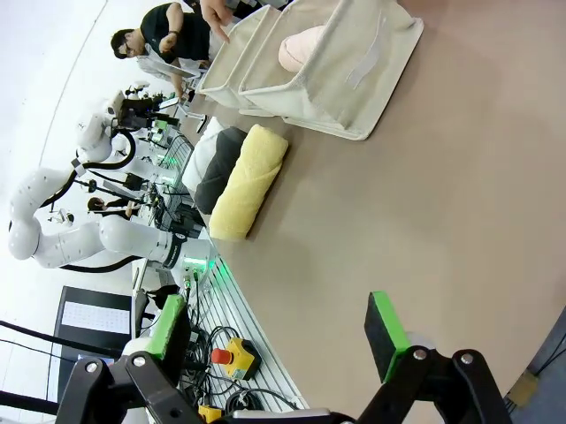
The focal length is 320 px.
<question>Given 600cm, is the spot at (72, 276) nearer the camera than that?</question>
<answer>Yes.</answer>
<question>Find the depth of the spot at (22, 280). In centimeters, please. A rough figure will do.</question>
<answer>314cm.</answer>
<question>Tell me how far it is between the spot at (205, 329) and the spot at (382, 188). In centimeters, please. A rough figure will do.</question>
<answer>82cm.</answer>
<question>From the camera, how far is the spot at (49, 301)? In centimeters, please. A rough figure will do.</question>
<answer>337cm.</answer>
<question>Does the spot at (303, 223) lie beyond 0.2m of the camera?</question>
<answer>Yes.</answer>
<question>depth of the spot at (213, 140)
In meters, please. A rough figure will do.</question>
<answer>0.83m.</answer>
